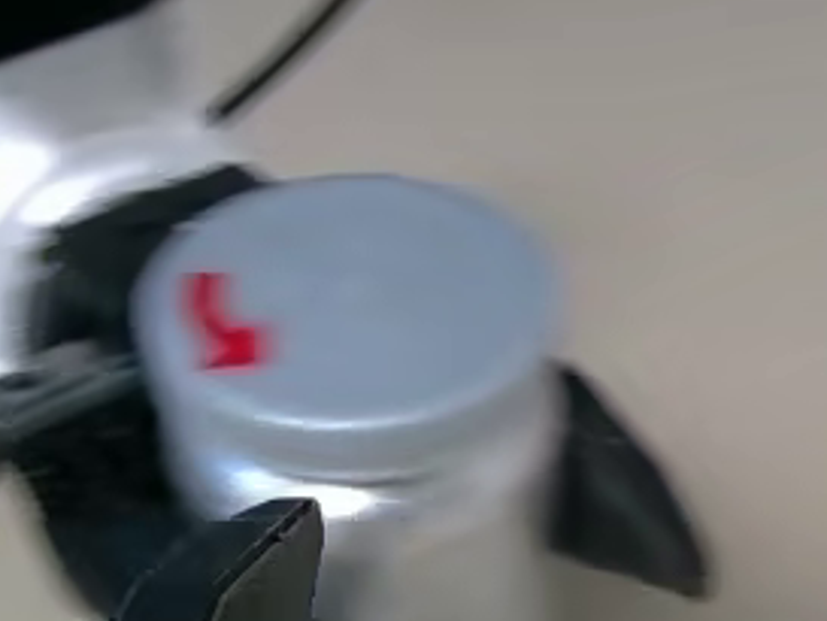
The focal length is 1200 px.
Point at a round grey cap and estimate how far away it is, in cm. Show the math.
Position in the image: (346, 322)
Opposite edges: (137, 328), (555, 328)
Apparent size = 555 - 137 = 418 px
Real size: about 5.3 cm
Distance from the camera = focal length * real size / apparent size = 1200 * 5.3 / 418 = 15.2 cm
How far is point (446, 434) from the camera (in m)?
0.146
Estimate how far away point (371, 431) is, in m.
0.142
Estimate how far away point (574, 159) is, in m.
0.512
